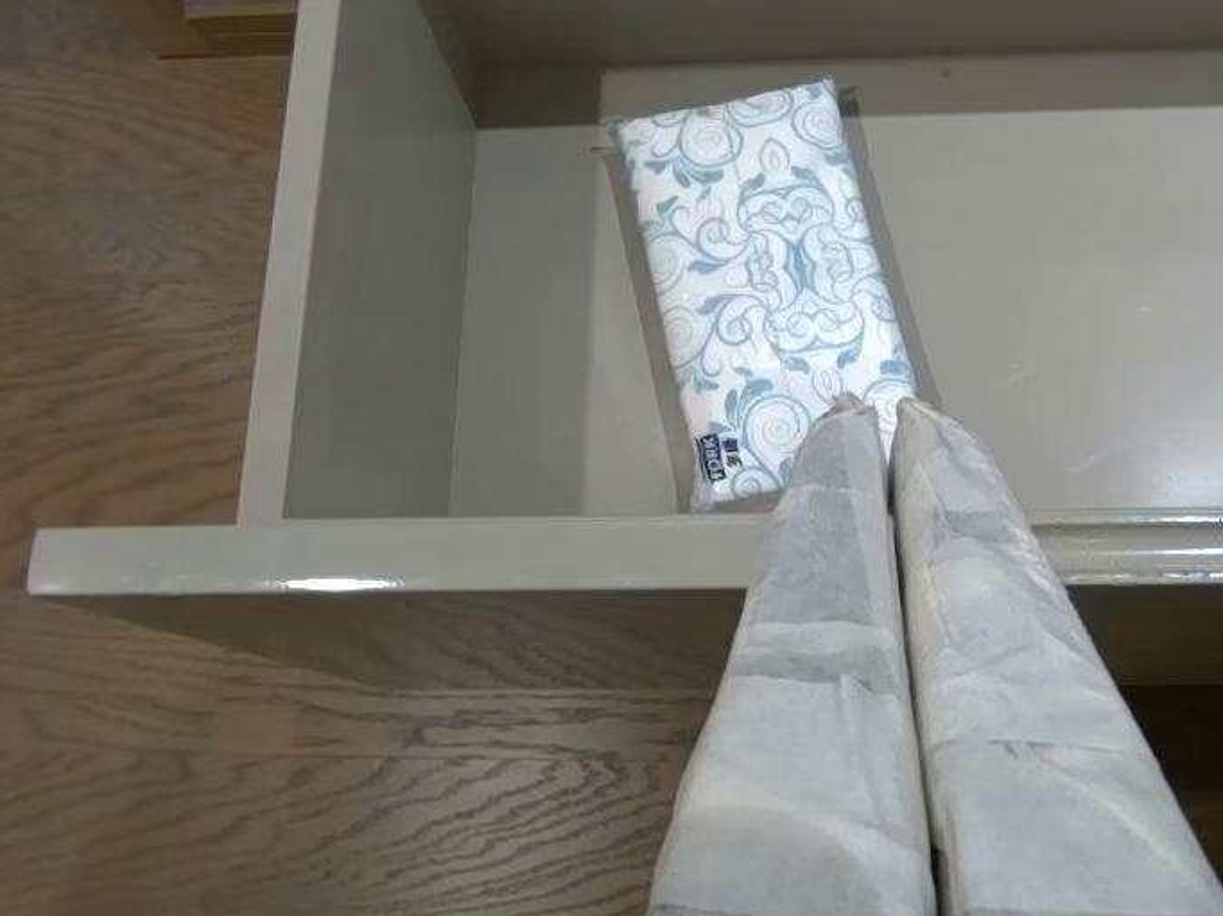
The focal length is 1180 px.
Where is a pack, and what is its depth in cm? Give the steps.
Location: (766, 280)
Endpoints: (656, 317), (884, 265)
Span in pixels = √((884 - 656)² + (317 - 265)²) = 234 px
Physical span ≈ 10.6 cm
Depth = focal length × physical span / span in pixels = 1180 × 10.6 / 234 = 53.5 cm
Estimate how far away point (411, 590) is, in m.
0.323
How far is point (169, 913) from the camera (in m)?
0.892
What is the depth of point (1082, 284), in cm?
55.6
